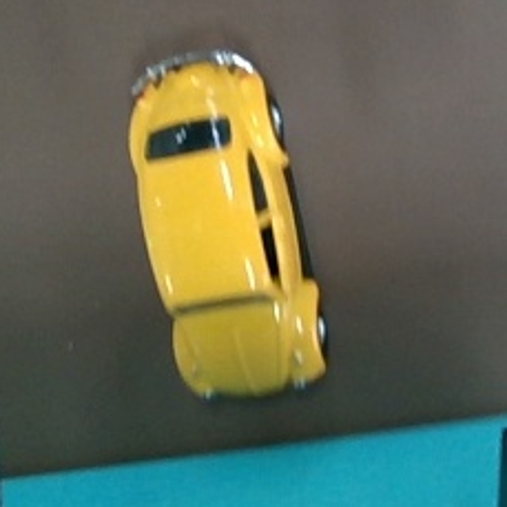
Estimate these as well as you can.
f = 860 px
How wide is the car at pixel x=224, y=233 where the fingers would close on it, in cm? 4.8 cm
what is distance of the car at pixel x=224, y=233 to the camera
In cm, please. 24.6 cm
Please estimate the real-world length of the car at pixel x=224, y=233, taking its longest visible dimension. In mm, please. 109 mm
